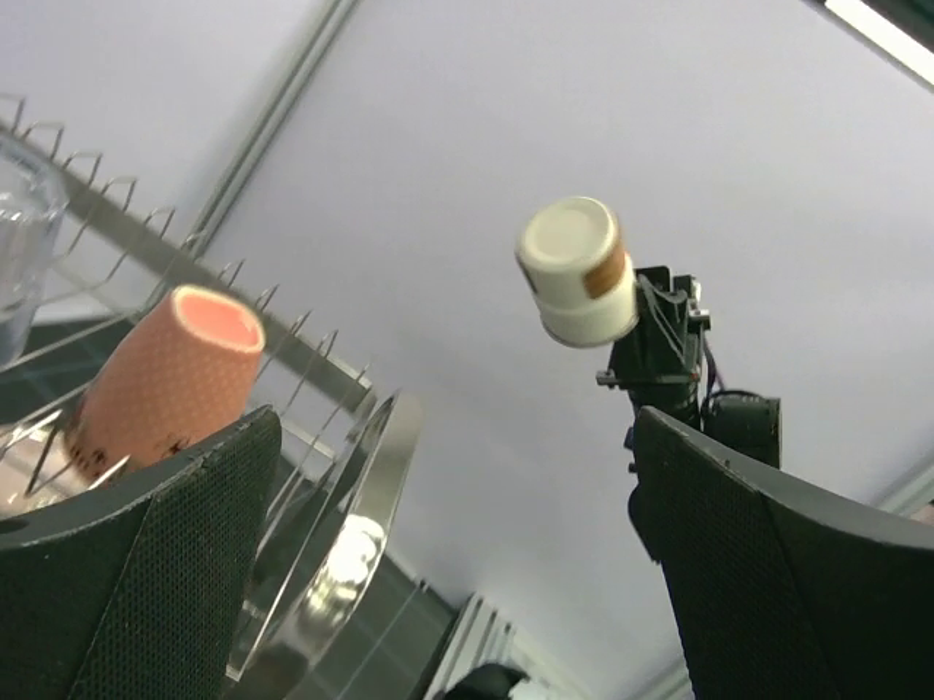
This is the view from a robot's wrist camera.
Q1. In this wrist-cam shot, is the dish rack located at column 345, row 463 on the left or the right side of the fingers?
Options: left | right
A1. left

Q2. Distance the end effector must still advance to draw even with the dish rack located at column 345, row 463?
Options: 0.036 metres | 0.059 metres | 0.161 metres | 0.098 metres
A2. 0.098 metres

